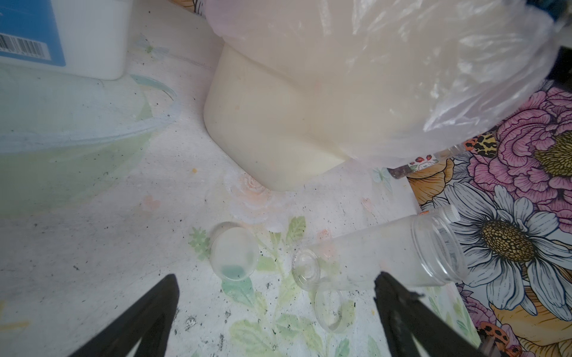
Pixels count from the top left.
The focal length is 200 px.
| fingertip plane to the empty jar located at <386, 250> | 0.069 m |
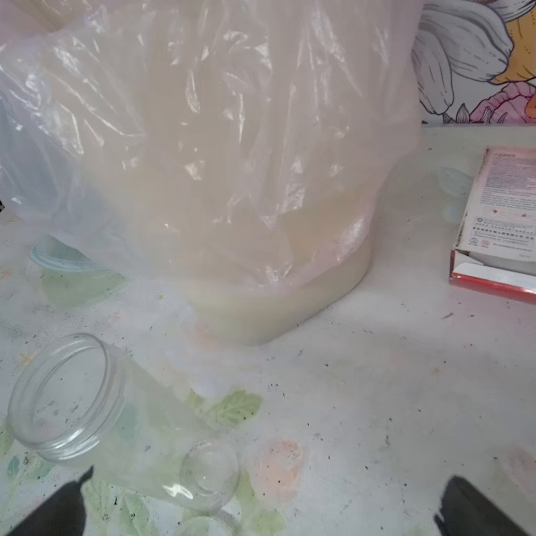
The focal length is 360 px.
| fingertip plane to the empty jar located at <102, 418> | 0.053 m |
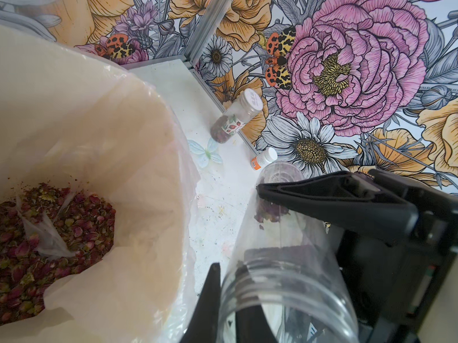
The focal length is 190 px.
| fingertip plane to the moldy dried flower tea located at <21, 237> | 0.122 m |
